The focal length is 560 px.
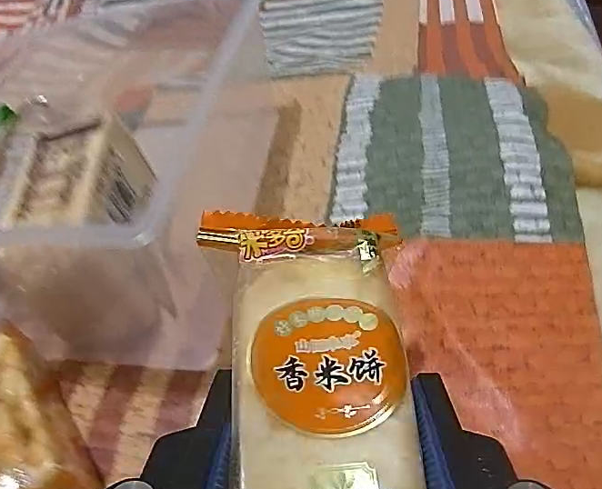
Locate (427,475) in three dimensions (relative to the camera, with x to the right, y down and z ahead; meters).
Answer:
(0.022, 0.040, 0.091)

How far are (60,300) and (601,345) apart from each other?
0.174 metres

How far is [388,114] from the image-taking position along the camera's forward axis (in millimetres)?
251

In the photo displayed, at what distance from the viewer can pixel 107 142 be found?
19.5 cm

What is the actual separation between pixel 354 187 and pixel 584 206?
0.093 metres

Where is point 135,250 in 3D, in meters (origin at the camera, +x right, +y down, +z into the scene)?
(-0.042, 0.001, 0.139)

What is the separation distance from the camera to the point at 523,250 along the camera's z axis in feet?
0.619

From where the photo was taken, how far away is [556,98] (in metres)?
0.261

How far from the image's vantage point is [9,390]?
15.5 centimetres

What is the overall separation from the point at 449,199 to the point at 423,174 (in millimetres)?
18

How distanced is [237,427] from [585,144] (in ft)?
0.684

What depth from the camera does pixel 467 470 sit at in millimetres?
84

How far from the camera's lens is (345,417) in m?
0.097

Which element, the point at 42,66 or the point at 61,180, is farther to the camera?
the point at 42,66

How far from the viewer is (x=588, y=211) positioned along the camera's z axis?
0.198 m

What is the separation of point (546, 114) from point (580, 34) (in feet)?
0.836

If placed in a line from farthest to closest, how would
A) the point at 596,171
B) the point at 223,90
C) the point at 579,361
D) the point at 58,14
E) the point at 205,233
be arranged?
the point at 58,14 > the point at 596,171 > the point at 223,90 > the point at 579,361 > the point at 205,233

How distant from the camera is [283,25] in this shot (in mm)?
485

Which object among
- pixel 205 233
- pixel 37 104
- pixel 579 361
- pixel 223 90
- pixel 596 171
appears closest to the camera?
pixel 205 233

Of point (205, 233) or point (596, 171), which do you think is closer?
point (205, 233)

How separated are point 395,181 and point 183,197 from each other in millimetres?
101

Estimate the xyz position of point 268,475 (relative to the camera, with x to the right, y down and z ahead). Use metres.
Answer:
(-0.006, 0.040, 0.091)

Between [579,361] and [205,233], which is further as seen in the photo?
[579,361]
